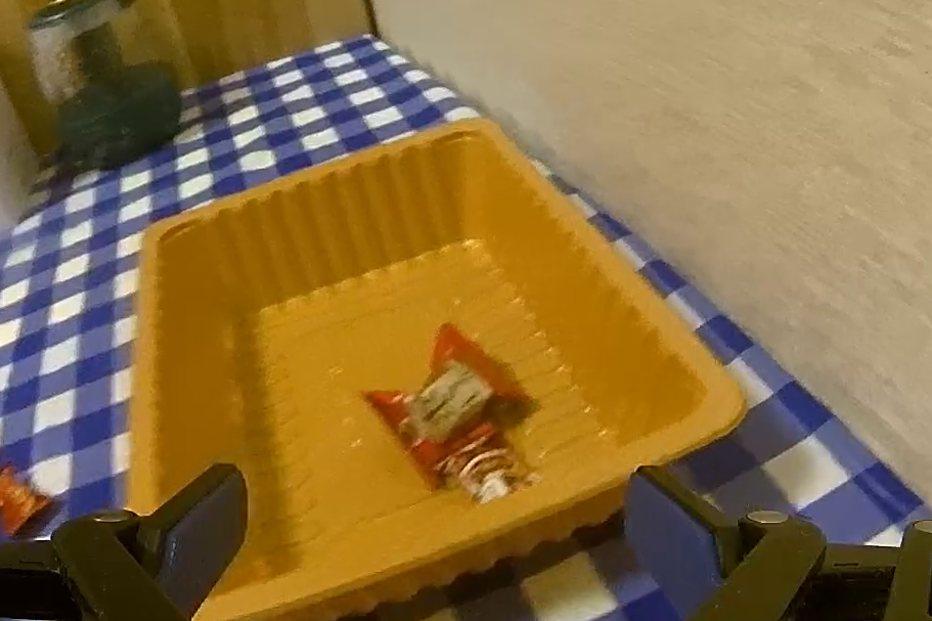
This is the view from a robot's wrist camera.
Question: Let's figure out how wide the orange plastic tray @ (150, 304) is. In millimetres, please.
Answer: Around 215 millimetres, I'd say.

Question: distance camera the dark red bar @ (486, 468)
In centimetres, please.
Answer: Roughly 30.1 centimetres.

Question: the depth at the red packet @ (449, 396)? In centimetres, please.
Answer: Close to 31.8 centimetres.

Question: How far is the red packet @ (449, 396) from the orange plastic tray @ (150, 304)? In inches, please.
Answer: That's roughly 6.1 inches.

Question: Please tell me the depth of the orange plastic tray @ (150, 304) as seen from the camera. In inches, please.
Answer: Roughly 14.1 inches from the viewpoint.

